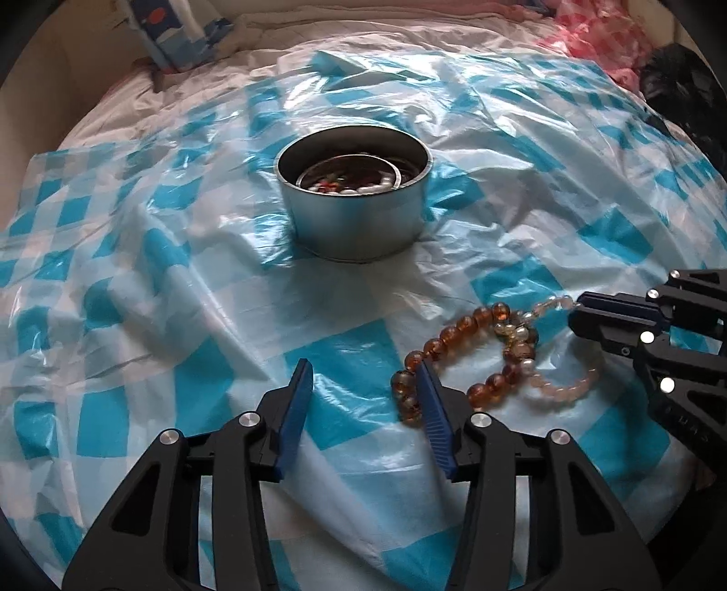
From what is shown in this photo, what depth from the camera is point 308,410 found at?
121 millimetres

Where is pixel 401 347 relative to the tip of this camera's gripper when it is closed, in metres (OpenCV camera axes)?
(0.020, -0.009, 0.008)

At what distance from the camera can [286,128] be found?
10.19 inches

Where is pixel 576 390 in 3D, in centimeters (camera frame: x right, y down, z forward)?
(10.9, 4.8, 10.5)

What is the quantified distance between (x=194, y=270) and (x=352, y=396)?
13.7 cm

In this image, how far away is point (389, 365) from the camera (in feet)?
0.438

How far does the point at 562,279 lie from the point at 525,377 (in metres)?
0.074

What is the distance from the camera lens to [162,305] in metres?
0.144

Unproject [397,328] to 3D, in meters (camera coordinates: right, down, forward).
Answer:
(0.019, 0.017, 0.145)

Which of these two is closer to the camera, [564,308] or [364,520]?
[364,520]

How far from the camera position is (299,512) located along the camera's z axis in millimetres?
89

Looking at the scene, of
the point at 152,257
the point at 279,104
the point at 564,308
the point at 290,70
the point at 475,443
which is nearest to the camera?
the point at 475,443

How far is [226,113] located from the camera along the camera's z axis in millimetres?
335

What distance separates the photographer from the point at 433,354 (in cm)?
13.1

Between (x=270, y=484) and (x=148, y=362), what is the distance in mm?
123

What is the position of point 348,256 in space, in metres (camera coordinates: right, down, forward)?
(-0.008, -0.024, 0.166)

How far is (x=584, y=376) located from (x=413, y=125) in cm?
26.6

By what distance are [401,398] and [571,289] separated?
127mm

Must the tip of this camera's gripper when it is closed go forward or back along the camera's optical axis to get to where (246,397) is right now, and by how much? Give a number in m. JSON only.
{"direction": "back", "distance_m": 0.019}

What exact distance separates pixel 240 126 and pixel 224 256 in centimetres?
25.0

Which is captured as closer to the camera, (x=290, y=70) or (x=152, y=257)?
(x=152, y=257)

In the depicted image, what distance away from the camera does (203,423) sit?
0.370 feet

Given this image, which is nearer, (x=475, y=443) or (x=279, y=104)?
(x=475, y=443)

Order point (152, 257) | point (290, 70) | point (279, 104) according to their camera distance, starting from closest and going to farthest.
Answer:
point (152, 257), point (279, 104), point (290, 70)

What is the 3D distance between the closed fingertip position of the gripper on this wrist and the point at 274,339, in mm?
50

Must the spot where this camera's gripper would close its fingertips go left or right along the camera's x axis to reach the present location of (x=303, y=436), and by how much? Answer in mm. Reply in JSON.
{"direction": "left", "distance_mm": 25}

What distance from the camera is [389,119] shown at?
0.828 ft
